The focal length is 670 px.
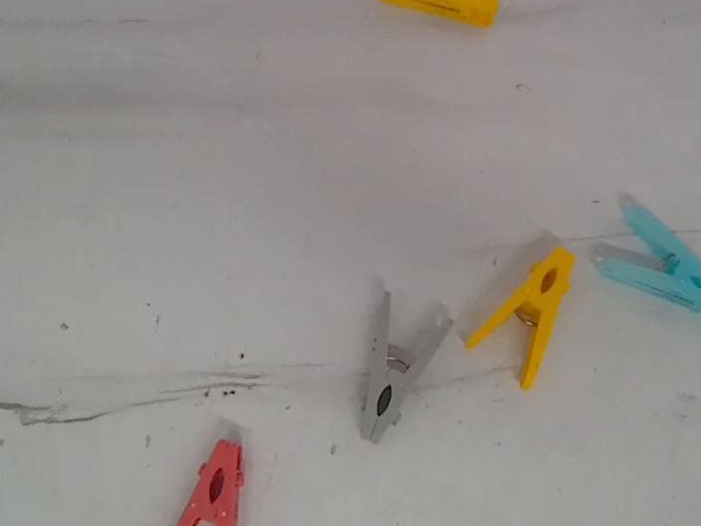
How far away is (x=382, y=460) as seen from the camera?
0.849 feet

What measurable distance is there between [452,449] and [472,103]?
142 millimetres

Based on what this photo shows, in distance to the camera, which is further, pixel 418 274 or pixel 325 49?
pixel 325 49

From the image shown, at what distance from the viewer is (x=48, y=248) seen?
275mm

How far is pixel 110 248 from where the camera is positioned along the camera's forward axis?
0.28 meters

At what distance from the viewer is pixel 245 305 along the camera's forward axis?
27.2 centimetres

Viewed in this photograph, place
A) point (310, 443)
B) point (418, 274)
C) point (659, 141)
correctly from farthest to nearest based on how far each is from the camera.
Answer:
point (659, 141), point (418, 274), point (310, 443)

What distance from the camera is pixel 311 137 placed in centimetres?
29.4

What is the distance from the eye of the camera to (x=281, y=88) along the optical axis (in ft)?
0.98

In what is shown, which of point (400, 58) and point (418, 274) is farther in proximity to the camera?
point (400, 58)

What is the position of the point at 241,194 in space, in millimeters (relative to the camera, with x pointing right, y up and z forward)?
(-46, 27, 285)

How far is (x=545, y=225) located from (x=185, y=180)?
155 mm

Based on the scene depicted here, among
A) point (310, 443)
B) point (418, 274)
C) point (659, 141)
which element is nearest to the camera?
point (310, 443)

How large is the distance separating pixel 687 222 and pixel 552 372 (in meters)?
0.09

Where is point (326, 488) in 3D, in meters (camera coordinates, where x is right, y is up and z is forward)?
(-0.009, -0.082, 0.255)

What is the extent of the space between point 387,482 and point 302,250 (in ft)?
0.31

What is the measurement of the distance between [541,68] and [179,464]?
225 mm

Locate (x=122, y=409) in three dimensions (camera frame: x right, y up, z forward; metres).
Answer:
(-0.089, -0.054, 0.260)

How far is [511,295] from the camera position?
27.8 centimetres

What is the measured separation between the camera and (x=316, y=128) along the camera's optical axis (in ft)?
0.97

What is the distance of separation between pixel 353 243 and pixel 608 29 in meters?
0.15

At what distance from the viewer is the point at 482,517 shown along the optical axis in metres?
0.26
